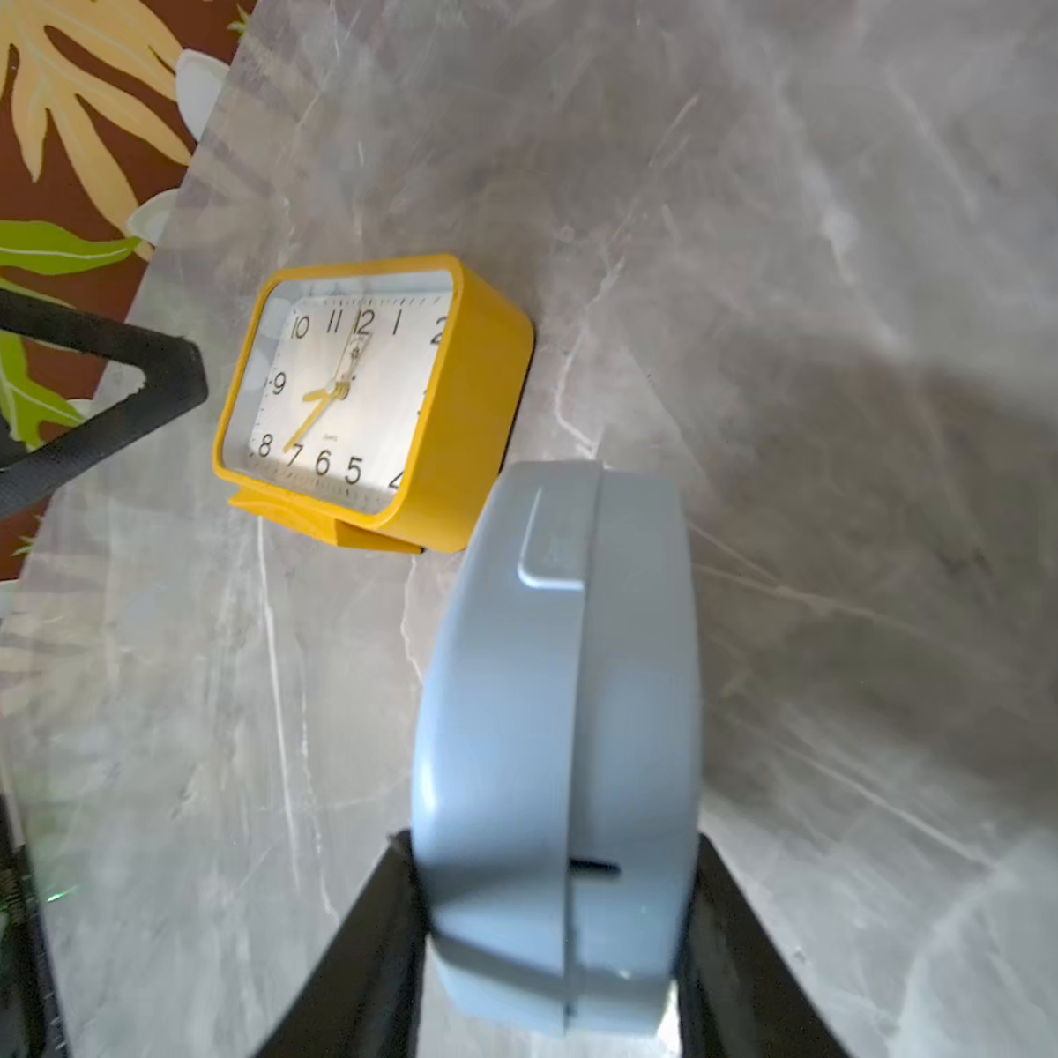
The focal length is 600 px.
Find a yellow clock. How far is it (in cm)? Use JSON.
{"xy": [386, 350], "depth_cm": 24.4}
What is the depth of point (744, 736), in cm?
16.5
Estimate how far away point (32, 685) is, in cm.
47.1
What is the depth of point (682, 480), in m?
0.190
